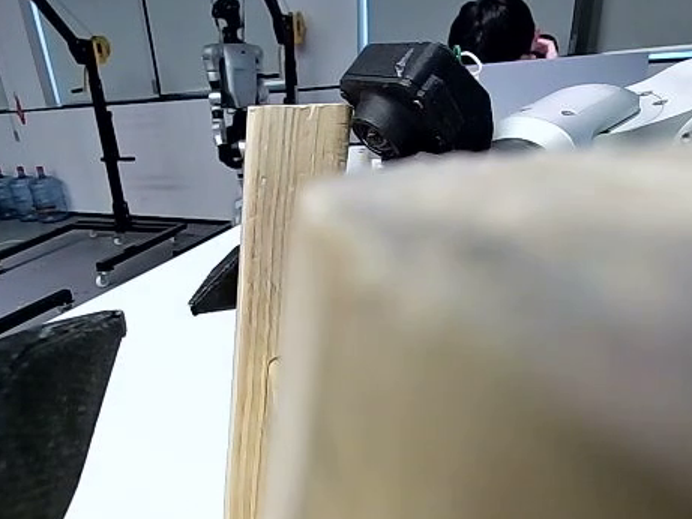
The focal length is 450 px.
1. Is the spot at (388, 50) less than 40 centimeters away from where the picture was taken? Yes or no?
yes
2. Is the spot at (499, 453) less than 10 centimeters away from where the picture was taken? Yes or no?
yes
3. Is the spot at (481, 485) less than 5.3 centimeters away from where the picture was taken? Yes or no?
no
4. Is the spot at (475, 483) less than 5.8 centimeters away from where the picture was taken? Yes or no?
no
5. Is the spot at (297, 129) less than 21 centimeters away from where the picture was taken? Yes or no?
yes
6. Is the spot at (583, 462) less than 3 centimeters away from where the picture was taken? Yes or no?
no
